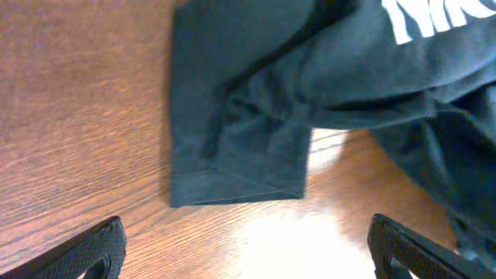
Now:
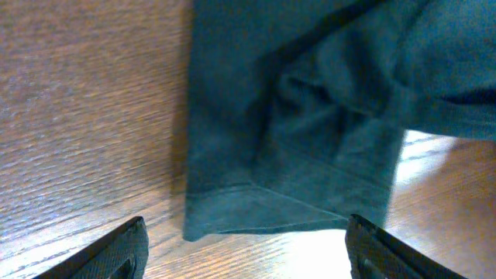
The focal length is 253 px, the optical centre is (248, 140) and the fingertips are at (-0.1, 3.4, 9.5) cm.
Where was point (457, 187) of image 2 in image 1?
[353, 168]
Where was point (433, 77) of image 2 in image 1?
[319, 96]
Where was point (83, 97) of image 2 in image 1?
[102, 115]
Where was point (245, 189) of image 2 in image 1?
[210, 172]
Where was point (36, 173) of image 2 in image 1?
[70, 166]
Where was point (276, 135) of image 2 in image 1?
[227, 135]
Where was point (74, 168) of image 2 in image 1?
[95, 162]
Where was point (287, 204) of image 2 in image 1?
[240, 183]
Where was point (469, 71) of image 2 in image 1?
[339, 92]
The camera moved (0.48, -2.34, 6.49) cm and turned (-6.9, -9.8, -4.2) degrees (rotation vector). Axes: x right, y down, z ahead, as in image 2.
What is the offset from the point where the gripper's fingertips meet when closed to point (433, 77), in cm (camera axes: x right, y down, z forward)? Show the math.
In image 1: (319, 96)
Lens distortion: small
Without the rotation = (319, 96) rotated by (6.9, 9.8, 4.2) degrees = (376, 67)
Shift in x = 376 - 433 = -57 px
Pixels from centre = 376 - 248 = 128 px
Depth = (focal length · move right - pixels from centre · move ahead) / shift = (253 · 0.48 - 128 · 6.49) / (-57) = (121.44 - 830.72) / (-57) = -709.28 / (-57) = 12.4 cm
Right of the camera ≈ 9.2 cm
Down from the camera ≈ -3.2 cm
From the fingertips = (right, down, depth) - fingertips = (9.2, -3.2, 12.4) - (-0.1, 3.4, 9.5) = (9.3, -6.6, 2.9) cm
Is that point where the fingertips would close? no
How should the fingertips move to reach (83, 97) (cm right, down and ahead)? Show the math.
In image 1: (102, 115)
Lens distortion: small
Without the rotation = (102, 115) rotated by (6.9, 9.8, 4.2) degrees = (156, 78)
Shift in x = 156 - 83 = 73 px
Pixels from centre = 156 - 248 = -92 px
Depth = (focal length · move right - pixels from centre · move ahead) / shift = (253 · 0.48 - (-92) · 6.49) / 73 = (121.44 - (-597.08)) / 73 = 718.52 / 73 = 9.8 cm
Right of the camera = (x - centre x) · depth / focal length = (83 - 248) · 9.8 / 253 = -6.4 cm
Down from the camera = (y - centre y) · depth / focal length = (97 - 140) · 9.8 / 253 = -1.7 cm
From the fingertips = (right, down, depth) - fingertips = (-6.4, -1.7, 9.8) - (-0.1, 3.4, 9.5) = (-6.3, -5.1, 0.3) cm
Is that point where the fingertips would close? no
